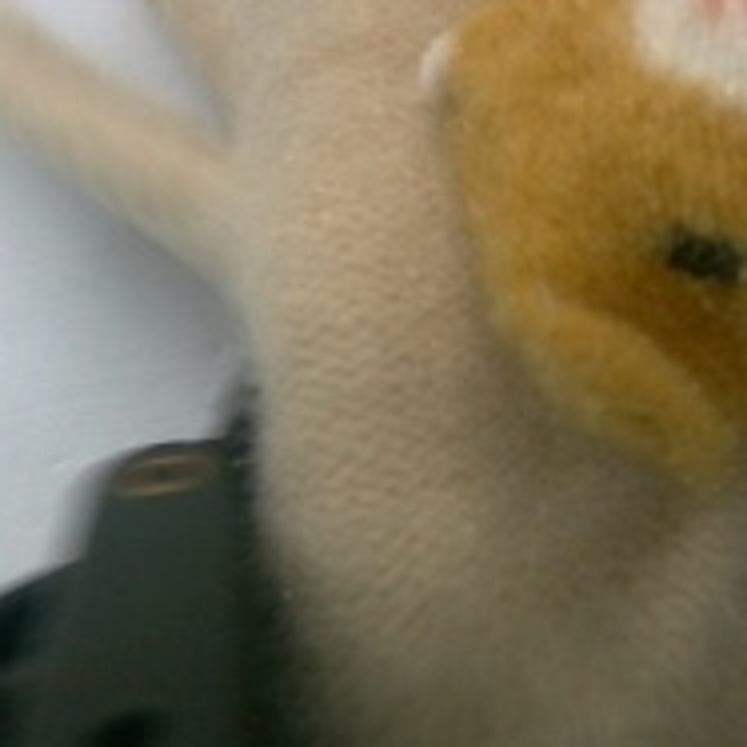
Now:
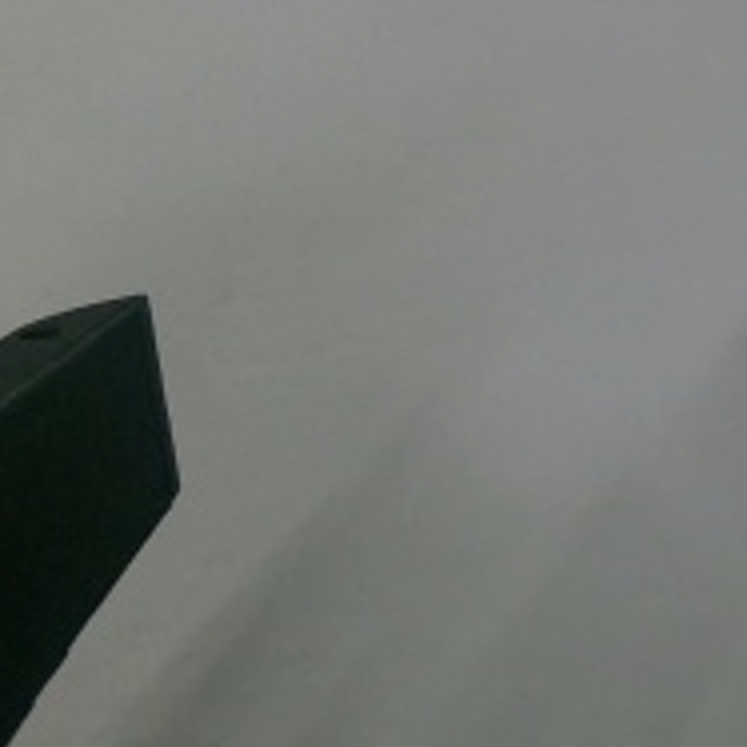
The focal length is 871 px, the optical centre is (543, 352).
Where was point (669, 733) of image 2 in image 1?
out of view
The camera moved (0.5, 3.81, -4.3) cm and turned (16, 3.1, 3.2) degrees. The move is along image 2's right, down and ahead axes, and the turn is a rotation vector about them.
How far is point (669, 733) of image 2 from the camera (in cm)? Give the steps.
Same point in image 1: out of view, so can't triangulate
Depth by eye ≈ 12.1 cm
